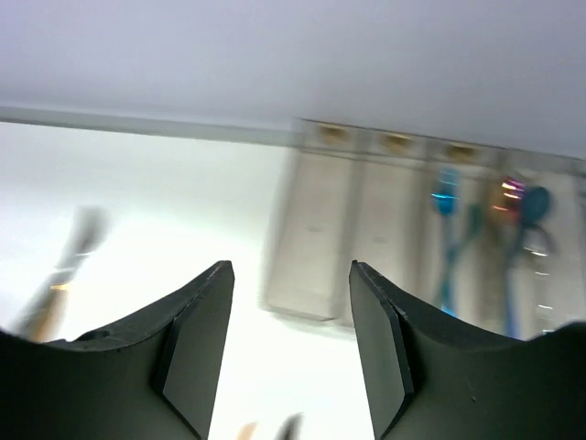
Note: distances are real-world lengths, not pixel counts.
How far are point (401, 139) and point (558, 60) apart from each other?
0.166m

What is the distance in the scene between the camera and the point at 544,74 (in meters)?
0.366

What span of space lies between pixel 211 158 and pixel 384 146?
0.745 feet

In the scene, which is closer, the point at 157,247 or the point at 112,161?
the point at 157,247

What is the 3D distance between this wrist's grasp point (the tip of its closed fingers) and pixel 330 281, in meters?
0.275

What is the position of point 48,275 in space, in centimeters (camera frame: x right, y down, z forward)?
(-29.4, 6.9, 43.5)

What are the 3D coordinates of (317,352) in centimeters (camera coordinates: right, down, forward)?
(2.9, 14.3, 38.6)

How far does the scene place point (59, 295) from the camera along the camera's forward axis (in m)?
0.424

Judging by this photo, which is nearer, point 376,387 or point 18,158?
point 376,387

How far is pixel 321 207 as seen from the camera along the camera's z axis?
0.453m

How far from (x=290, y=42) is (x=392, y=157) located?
0.189 m

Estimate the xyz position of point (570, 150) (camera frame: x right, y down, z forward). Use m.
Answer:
(0.367, -0.088, 0.465)

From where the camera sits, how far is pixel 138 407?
0.207 feet

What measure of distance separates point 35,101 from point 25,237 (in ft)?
0.707

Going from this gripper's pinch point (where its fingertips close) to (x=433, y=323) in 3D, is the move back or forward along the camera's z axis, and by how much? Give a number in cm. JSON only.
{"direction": "back", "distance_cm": 6.9}

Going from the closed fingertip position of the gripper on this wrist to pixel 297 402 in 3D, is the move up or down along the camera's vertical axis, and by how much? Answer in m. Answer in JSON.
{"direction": "down", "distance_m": 0.168}

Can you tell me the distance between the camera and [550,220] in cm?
42.6

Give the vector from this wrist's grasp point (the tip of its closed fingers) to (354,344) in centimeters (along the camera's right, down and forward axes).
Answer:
(7.0, 11.4, 23.8)

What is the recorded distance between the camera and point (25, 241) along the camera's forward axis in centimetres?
45.5

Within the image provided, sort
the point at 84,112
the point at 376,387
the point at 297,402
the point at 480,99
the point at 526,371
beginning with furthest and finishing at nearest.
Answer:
1. the point at 84,112
2. the point at 480,99
3. the point at 297,402
4. the point at 376,387
5. the point at 526,371

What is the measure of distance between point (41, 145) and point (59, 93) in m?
0.078

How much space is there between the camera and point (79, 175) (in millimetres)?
490

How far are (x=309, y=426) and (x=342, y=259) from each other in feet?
0.585

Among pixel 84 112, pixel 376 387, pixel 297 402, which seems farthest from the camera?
pixel 84 112

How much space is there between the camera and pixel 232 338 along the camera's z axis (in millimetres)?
396

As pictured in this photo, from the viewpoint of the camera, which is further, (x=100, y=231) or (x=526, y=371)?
(x=100, y=231)

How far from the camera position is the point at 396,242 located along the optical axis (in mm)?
429
